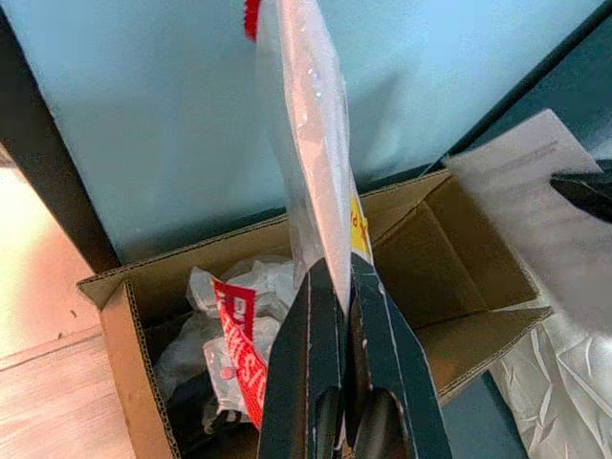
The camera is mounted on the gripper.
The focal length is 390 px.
- Let me check the distance from the spot at pixel 515,415 to the brown cardboard box seen at 449,240. In millimeters, please.
- 358 mm
- Along the viewing direction, how far away is the brown cardboard box seen at 449,240? In millimeters, please.
- The camera is 506 mm from the brown cardboard box seen at 449,240.
- Tell me if the spot at pixel 329,375 is farther away than the spot at pixel 261,219.
- No
- The spot at pixel 447,186 and the spot at pixel 515,415: which one is nearer to the camera?
- the spot at pixel 447,186
